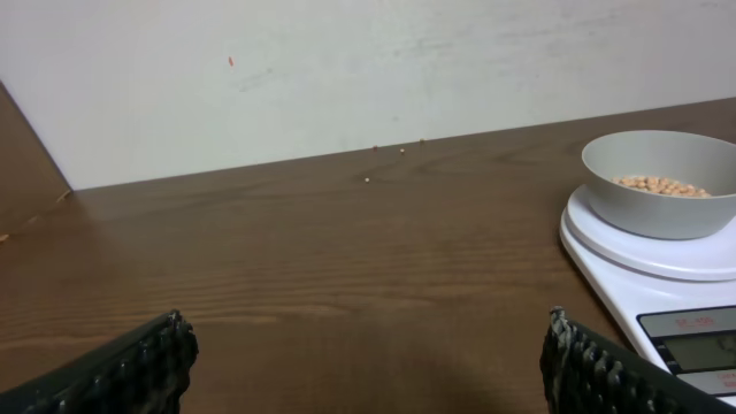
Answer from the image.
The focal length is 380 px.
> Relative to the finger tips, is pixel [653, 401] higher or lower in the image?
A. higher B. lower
B
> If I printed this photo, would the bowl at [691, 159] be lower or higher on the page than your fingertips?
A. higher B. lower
A
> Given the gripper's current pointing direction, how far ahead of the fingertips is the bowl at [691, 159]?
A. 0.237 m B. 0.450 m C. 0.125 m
A
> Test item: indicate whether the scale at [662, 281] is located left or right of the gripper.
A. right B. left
A
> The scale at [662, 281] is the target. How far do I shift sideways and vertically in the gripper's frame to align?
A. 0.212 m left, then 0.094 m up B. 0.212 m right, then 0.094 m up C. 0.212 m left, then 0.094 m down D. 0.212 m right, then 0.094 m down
D
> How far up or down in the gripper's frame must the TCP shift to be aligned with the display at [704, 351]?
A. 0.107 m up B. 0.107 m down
B
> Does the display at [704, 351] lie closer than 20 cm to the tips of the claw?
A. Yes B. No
B
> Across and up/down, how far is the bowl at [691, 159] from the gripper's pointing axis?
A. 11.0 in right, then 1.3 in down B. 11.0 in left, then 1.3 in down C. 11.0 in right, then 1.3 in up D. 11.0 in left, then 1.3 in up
A
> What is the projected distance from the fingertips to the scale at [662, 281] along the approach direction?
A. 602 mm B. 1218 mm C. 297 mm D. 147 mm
D
